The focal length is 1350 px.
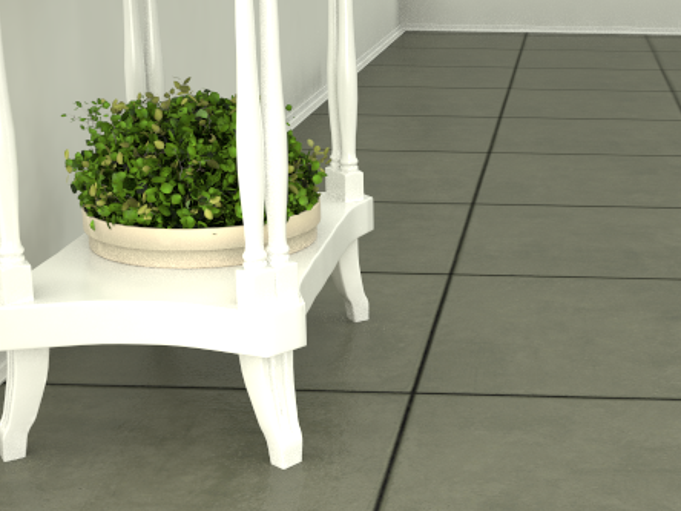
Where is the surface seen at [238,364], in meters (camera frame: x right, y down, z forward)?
(-0.15, 0.17, 2.10)

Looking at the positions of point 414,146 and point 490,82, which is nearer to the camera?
point 414,146

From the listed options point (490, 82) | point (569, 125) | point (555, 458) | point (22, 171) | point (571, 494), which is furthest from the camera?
point (490, 82)

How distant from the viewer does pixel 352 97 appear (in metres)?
2.17

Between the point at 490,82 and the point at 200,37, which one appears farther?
the point at 490,82

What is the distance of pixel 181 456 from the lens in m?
1.77

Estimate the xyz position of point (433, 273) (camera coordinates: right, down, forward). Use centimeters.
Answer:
(17, 3, 255)

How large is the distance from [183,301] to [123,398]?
33cm

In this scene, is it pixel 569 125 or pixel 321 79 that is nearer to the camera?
pixel 569 125

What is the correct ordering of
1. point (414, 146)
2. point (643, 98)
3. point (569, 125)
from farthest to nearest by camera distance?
point (643, 98) > point (569, 125) > point (414, 146)

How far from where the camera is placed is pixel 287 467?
5.64 feet

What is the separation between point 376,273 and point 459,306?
0.26 meters

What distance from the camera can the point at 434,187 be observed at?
3.26 metres

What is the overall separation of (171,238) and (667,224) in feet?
4.58

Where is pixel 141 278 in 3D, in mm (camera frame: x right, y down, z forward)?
(-254, 30, 1802)

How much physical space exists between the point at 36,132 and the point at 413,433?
0.84 meters

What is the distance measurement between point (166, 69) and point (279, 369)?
1.34 meters

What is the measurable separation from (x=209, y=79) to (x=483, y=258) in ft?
3.10

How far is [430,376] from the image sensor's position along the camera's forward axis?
79.4 inches

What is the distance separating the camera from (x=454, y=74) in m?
5.20

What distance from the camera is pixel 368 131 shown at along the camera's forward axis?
4.03 metres

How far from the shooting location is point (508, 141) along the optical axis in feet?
12.6

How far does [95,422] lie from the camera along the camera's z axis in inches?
74.4
